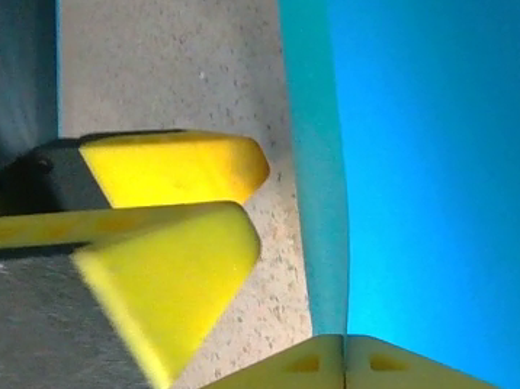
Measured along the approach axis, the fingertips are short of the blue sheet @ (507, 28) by 0.067 m.
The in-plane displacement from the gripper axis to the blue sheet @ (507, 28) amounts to 0.039 m to the right and 0.039 m up.
